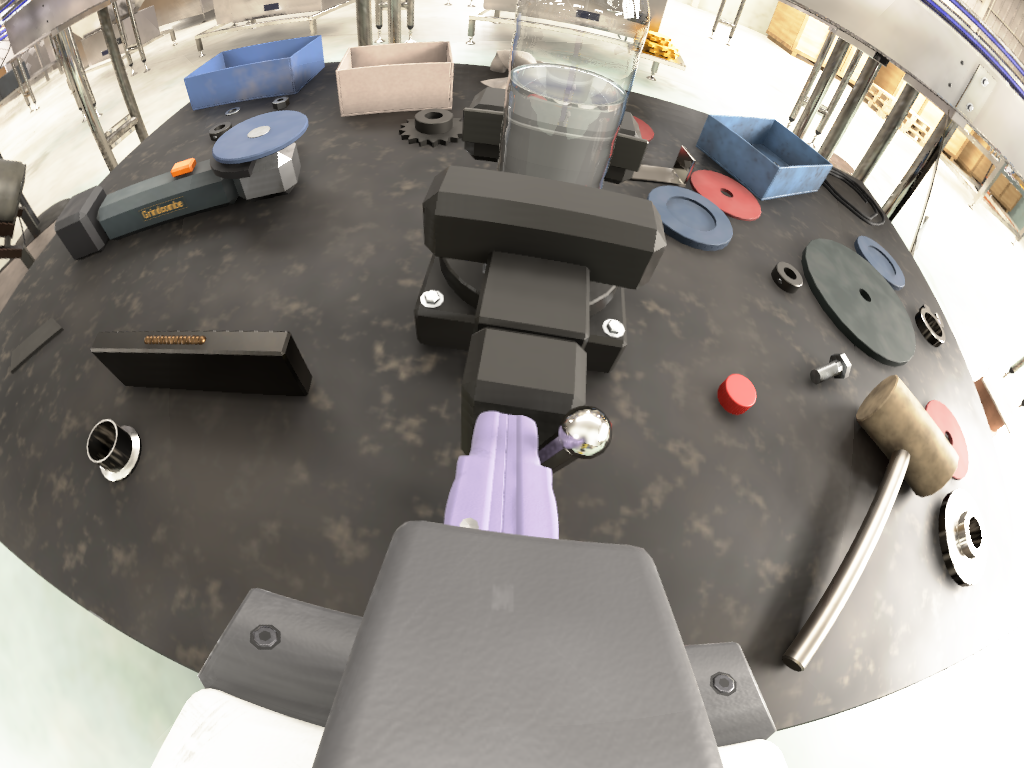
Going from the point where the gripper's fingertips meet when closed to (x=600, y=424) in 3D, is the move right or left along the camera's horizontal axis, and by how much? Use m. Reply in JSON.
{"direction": "right", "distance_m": 0.030}

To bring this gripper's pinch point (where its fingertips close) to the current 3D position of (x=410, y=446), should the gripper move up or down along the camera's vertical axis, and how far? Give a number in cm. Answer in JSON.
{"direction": "down", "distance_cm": 2.5}

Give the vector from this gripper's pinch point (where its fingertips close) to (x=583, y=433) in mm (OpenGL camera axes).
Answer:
(25, 4, 35)

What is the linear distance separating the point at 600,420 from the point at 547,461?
0.099ft

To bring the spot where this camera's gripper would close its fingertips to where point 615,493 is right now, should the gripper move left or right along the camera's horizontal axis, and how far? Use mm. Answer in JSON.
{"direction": "right", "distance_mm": 77}

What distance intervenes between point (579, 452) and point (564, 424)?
0.40 inches

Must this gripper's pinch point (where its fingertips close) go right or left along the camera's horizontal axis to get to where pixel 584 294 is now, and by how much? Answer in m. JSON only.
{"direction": "right", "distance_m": 0.036}

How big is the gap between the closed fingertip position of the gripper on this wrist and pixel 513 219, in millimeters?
97

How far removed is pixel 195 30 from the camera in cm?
315.8

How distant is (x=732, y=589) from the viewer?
268 millimetres

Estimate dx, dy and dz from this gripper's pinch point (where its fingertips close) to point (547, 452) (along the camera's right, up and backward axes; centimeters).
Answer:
(1.5, -0.5, 1.4)

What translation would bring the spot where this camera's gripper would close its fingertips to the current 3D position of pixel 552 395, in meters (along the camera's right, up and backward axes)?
(0.018, 0.015, -0.001)

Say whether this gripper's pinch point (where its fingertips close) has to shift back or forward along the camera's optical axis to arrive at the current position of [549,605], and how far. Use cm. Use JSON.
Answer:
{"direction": "back", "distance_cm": 12.9}

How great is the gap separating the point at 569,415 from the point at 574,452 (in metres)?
0.012

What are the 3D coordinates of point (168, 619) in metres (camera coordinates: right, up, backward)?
(-0.242, -0.166, -0.208)

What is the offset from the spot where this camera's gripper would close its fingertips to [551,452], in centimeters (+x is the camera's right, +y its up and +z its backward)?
(1.7, -0.5, 1.6)

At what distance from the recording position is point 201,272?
36.3 centimetres

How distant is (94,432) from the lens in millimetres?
240

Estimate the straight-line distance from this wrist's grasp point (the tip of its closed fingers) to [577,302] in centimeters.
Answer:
6.9

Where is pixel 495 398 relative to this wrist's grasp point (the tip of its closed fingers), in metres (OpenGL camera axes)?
(-0.004, 0.013, -0.002)
